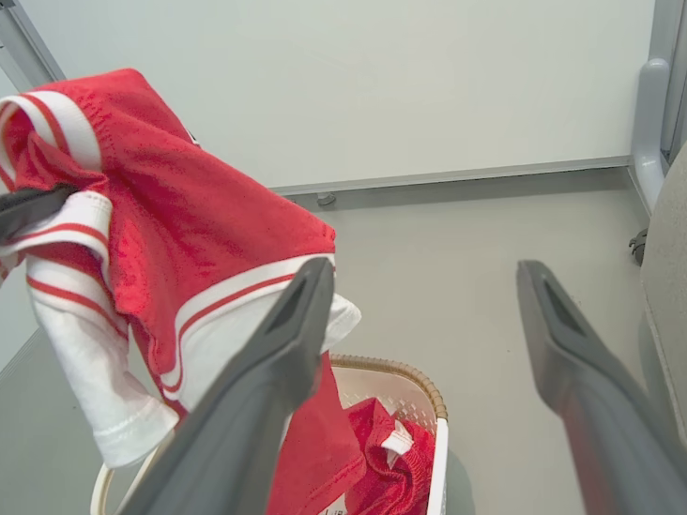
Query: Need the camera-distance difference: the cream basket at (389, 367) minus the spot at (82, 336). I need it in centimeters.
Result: around 24.6 centimetres
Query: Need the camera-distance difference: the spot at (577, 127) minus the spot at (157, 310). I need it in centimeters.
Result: around 47.2 centimetres
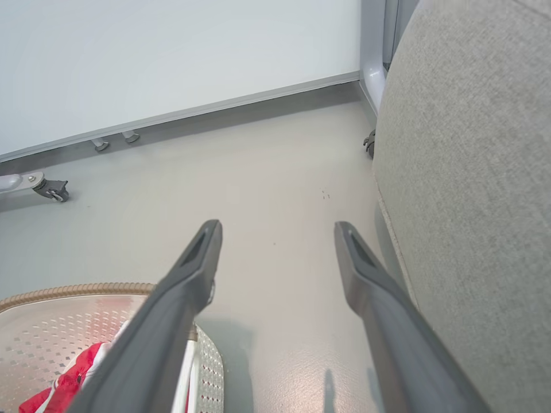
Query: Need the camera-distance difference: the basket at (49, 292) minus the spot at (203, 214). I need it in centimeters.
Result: around -23.0 centimetres
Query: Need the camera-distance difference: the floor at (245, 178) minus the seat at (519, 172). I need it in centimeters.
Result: around 43.7 centimetres
